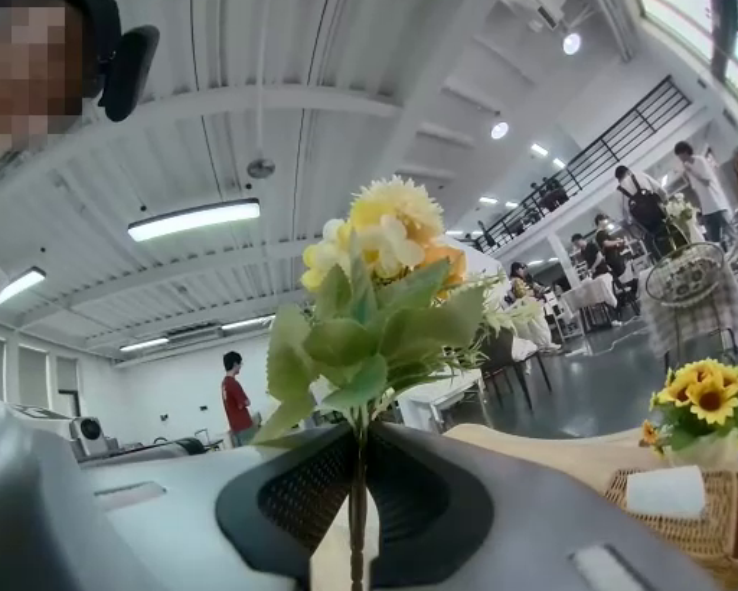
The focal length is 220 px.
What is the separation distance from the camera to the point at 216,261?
2.424 metres

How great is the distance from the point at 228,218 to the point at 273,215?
680mm

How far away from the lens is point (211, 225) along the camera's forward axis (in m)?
2.009

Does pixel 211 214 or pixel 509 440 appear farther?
pixel 211 214

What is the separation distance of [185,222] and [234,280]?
188.1 cm

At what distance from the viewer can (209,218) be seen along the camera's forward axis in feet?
5.060

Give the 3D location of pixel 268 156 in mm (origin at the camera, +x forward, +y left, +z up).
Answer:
(1602, 828, 1188)

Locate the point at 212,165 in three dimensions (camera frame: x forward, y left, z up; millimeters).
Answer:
(1430, 1256, 1095)

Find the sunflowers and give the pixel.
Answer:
(699, 394)

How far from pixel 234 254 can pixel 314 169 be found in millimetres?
1502

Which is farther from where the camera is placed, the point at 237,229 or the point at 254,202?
the point at 237,229

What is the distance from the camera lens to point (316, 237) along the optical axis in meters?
2.946

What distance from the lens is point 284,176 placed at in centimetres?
185.6

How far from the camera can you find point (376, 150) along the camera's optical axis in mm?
1754

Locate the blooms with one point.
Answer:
[379, 264]

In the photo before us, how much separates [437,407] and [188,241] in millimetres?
2923

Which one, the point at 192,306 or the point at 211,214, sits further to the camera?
the point at 192,306

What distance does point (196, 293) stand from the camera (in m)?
3.038

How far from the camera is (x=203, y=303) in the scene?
11.212 ft
